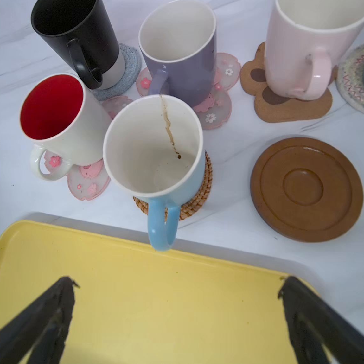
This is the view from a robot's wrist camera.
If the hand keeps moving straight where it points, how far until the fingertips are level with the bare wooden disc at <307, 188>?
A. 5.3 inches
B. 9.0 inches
A
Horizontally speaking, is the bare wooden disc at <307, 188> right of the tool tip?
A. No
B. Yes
B
